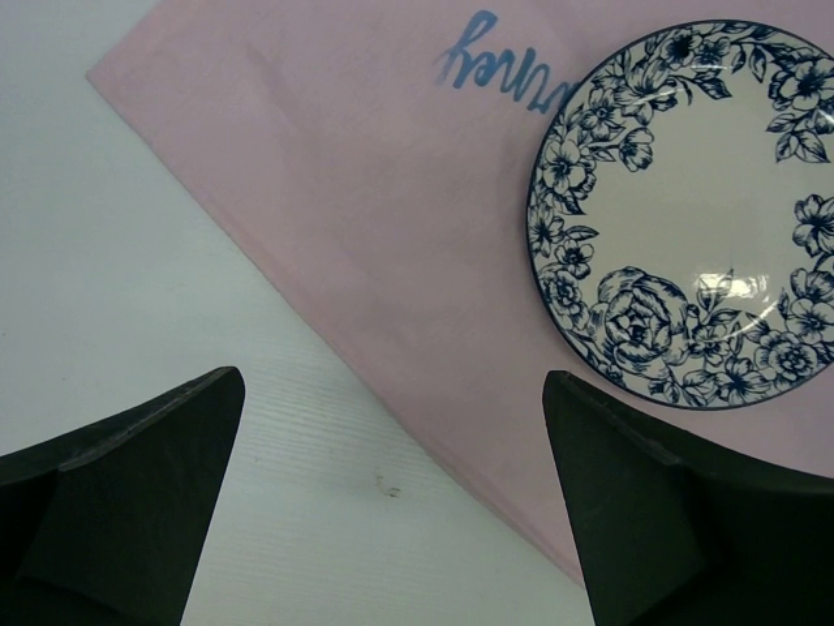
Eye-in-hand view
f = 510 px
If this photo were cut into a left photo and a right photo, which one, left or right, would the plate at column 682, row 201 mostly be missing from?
left
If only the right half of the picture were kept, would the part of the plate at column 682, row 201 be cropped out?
no
